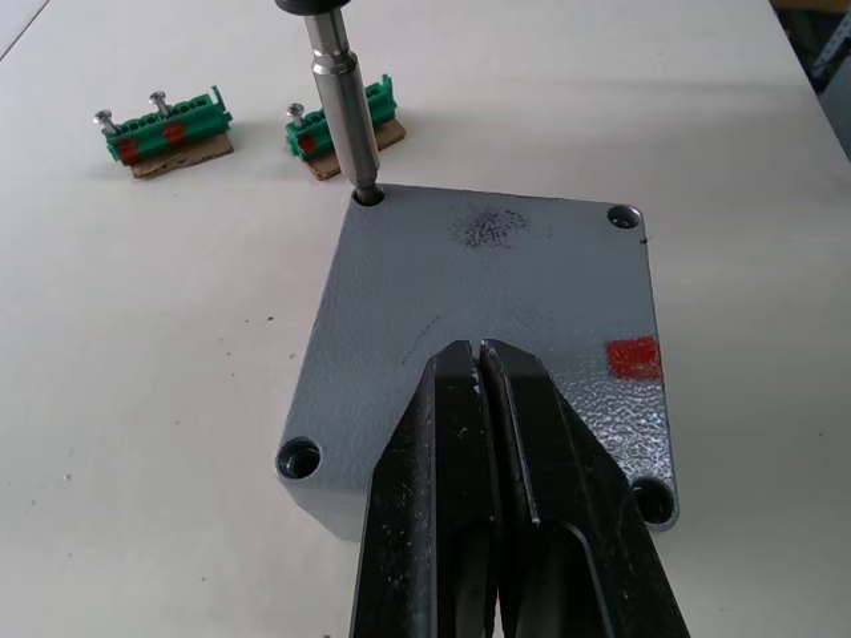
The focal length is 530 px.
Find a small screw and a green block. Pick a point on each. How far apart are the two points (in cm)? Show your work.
Small screw: pixel (104, 116), depth ≈ 19.7 cm
Green block: pixel (200, 118), depth ≈ 21.3 cm
Gap across the image ≈ 3.0 cm
Depth gap = 21.3 - 19.7 = 1.6 cm
Total distance = √(gap across the image² + depth gap²) = √(3.0² + 1.6²) = 3.4 cm
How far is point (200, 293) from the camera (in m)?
0.184
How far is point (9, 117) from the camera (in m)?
0.235
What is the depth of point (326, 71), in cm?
10.0
